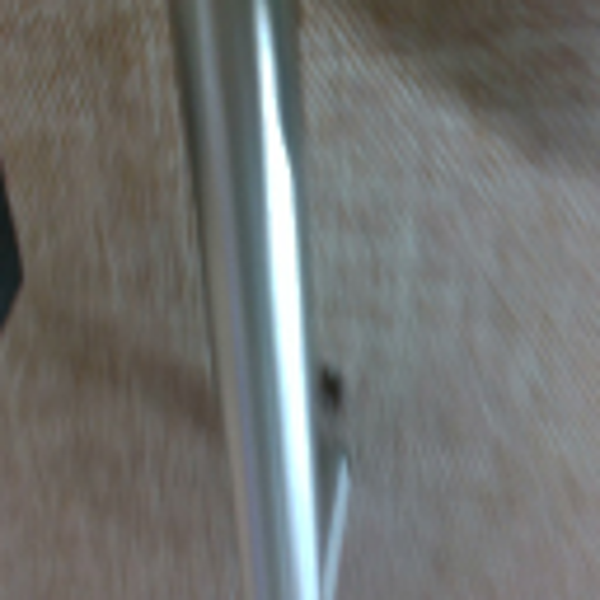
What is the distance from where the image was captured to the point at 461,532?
0.110 metres

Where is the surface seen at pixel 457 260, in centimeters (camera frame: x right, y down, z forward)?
(2.4, -0.4, 8.9)

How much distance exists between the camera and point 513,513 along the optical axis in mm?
106

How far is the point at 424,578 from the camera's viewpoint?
0.116 m

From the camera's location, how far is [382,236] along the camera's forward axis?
90 mm

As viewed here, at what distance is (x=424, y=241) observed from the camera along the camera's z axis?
0.291 feet

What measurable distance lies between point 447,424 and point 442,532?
20 millimetres

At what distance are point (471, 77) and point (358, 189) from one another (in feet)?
0.064

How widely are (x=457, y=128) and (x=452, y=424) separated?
0.039 metres

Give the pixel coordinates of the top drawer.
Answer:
(471,283)

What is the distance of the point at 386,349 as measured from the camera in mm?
97

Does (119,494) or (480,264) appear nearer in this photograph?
(480,264)

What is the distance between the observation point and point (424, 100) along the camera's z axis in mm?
81

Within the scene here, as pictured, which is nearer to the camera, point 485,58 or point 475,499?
point 485,58

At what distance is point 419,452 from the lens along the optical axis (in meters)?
0.104

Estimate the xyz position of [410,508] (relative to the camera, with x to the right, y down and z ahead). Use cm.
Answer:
(2.1, 3.0, 11.0)

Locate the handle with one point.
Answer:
[246, 307]

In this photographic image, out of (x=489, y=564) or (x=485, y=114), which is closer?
(x=485, y=114)
